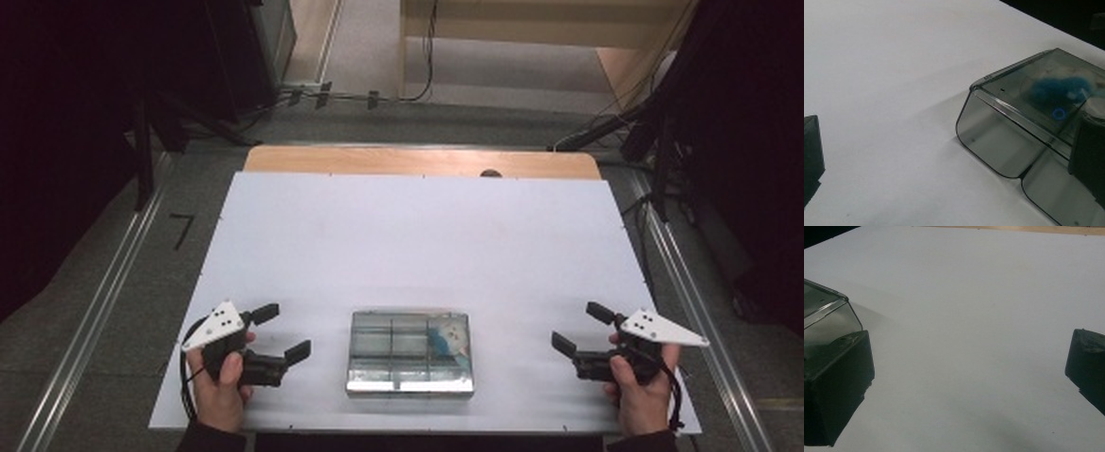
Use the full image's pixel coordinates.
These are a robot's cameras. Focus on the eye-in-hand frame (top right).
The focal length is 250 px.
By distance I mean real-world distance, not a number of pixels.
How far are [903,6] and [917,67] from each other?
0.200 metres

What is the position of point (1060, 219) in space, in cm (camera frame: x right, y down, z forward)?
(6.8, 6.9, 17.2)

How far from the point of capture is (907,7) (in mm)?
421

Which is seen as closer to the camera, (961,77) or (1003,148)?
(1003,148)

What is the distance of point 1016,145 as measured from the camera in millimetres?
174

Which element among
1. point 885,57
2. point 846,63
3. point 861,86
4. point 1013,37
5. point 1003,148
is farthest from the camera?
point 1013,37

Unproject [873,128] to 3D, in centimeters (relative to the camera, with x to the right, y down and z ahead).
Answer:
(-6.1, 1.2, 18.1)

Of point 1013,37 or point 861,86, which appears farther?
point 1013,37

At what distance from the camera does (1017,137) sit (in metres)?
0.171

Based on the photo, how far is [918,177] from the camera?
162 millimetres

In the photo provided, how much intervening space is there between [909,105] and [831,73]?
0.249ft

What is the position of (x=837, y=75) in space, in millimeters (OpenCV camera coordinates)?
(-106, -34, 216)

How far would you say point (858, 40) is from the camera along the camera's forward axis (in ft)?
0.911

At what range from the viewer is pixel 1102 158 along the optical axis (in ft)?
0.276

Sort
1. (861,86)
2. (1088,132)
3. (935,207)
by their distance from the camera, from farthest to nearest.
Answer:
1. (861,86)
2. (935,207)
3. (1088,132)

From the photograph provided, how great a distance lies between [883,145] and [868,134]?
0.014 meters

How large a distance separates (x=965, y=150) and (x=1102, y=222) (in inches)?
3.67

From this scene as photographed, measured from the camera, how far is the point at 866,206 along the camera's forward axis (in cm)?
13.3

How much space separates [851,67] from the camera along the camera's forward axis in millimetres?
233

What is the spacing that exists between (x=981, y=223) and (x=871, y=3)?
357 mm

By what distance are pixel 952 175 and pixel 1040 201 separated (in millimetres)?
61

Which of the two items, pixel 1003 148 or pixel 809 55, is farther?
pixel 809 55

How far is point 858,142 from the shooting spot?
0.543 feet
